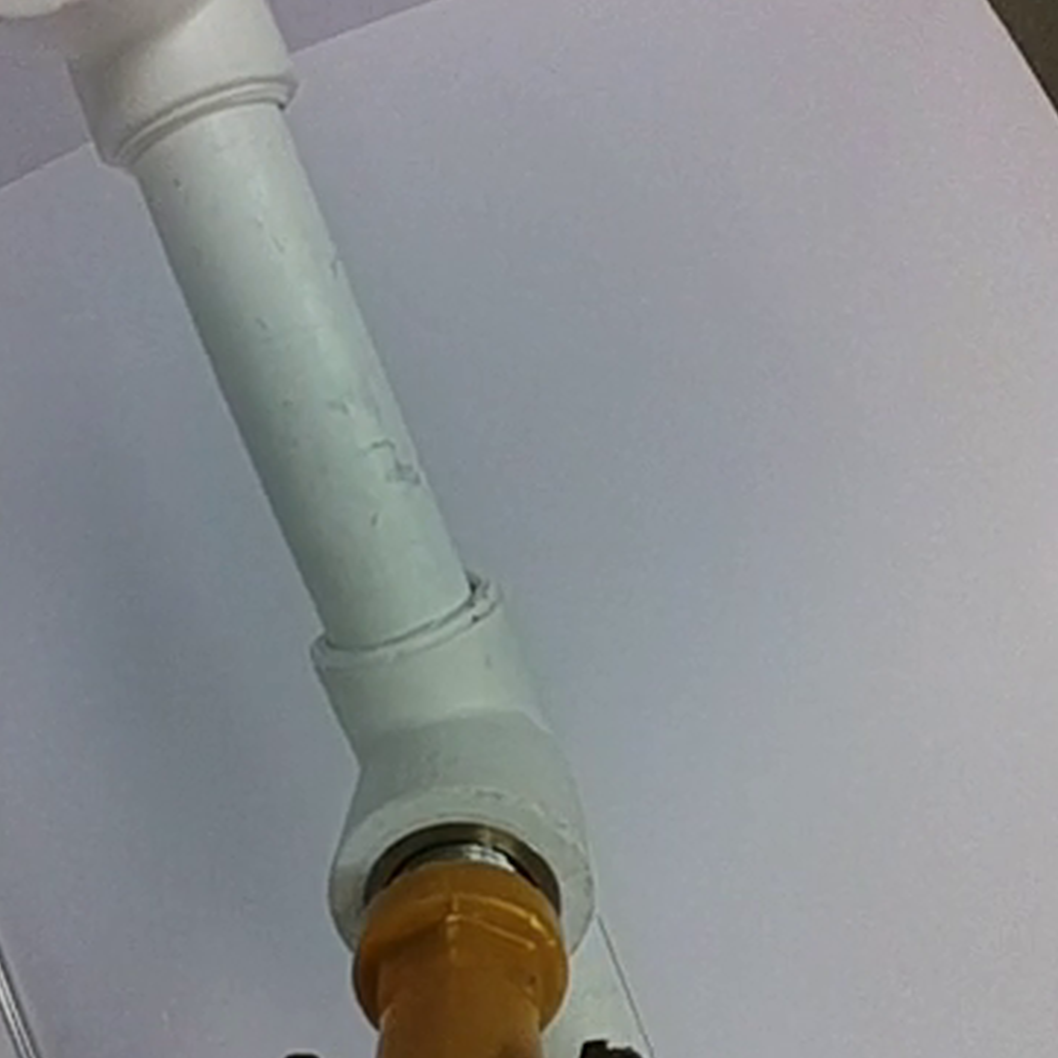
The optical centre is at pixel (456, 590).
Question: Roughly where is the white tube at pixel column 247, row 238 relative to the camera, in mm? Use x right, y down, z forward for the axes and give x, y, z.
Answer: (-32, -53, 144)

